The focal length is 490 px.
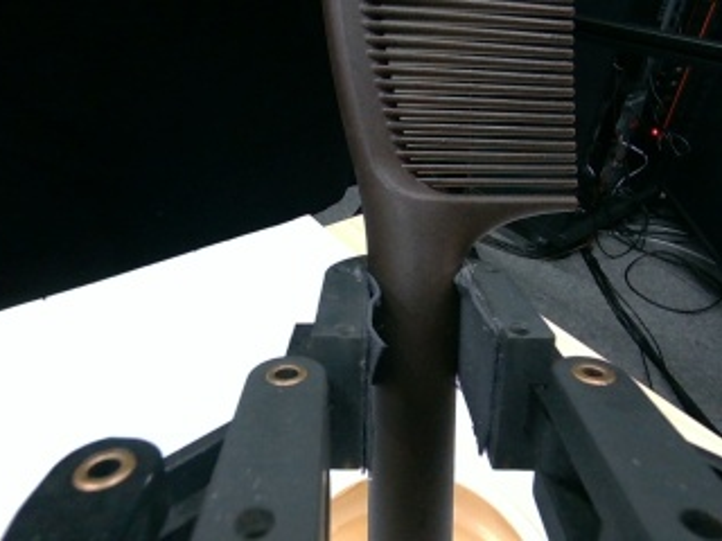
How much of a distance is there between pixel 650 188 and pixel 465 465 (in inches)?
69.97

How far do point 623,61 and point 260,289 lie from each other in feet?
5.022

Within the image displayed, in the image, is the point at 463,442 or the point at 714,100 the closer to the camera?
the point at 463,442

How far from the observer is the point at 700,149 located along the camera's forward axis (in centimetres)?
147.3

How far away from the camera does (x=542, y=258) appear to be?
162.6 cm

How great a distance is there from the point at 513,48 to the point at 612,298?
1.531m

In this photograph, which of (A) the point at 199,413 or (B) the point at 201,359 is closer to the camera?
(A) the point at 199,413

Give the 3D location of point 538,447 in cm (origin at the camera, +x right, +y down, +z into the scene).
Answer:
(2.6, 2.6, 7.1)

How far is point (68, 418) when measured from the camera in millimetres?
308

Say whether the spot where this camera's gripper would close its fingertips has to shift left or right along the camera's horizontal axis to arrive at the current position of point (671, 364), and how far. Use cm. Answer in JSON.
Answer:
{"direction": "right", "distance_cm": 78.5}

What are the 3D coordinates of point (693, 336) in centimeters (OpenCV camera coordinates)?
(91.0, 18.2, 131.1)

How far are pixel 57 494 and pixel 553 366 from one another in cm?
6.3

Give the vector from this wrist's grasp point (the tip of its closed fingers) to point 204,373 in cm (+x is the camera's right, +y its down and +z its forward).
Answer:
(-11.9, 6.4, 22.8)

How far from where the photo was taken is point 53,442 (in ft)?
0.967

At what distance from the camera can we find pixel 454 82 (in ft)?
0.269

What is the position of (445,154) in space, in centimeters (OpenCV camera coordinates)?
(1.4, -2.0, 8.3)

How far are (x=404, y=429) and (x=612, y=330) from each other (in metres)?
1.444

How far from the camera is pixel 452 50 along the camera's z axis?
81 mm

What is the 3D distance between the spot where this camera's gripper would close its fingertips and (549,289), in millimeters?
1501

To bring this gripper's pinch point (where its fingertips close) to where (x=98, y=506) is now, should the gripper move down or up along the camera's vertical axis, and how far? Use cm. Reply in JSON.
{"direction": "down", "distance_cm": 1.8}

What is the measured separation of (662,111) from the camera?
1590mm

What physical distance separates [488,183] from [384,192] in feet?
0.059

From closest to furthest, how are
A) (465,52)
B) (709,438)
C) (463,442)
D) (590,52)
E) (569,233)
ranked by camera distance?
(465,52) < (463,442) < (709,438) < (590,52) < (569,233)

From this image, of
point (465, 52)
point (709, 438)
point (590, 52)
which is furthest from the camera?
point (590, 52)

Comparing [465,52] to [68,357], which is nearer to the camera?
[465,52]

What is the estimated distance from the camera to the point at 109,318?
38.3 centimetres

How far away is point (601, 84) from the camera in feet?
4.549
